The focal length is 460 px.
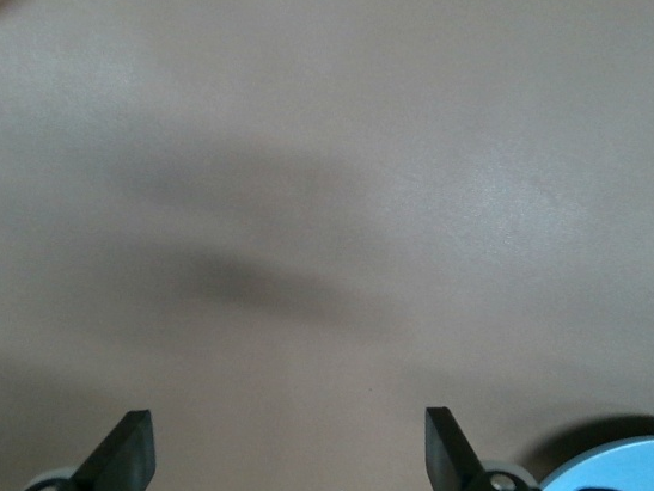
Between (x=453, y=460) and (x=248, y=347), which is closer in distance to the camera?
(x=453, y=460)

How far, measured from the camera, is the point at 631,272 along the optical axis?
286 mm

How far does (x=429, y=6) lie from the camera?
10.67 inches

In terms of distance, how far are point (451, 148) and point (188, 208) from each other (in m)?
0.167

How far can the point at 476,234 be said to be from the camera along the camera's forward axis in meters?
0.287

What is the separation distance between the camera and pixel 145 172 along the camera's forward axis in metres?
0.290

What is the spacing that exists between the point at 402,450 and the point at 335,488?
0.174 feet

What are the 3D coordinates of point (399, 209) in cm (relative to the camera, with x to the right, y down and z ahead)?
(4.5, -2.2, 28.7)

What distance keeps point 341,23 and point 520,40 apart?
10.6 cm

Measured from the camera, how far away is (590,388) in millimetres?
296

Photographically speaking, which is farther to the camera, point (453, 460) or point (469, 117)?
point (469, 117)

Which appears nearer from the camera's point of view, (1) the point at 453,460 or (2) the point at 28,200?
(1) the point at 453,460

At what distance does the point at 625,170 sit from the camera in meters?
0.278

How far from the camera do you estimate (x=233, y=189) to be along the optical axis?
29.0 cm

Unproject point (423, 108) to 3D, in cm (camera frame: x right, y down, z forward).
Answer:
(5.8, -8.3, 27.9)

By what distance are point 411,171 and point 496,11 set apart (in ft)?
0.342

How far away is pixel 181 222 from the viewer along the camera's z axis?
0.294 meters

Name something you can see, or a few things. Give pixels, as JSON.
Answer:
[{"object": "blue plate", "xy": [629, 484]}]
